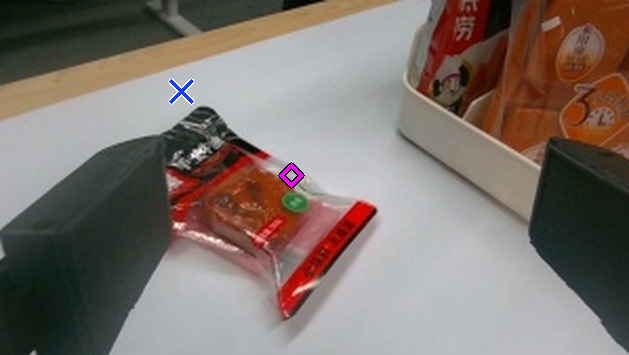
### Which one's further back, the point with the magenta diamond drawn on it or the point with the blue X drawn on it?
The more distant is the point with the blue X drawn on it.

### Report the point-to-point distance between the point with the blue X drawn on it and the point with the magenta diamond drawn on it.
I get 5.7 inches.

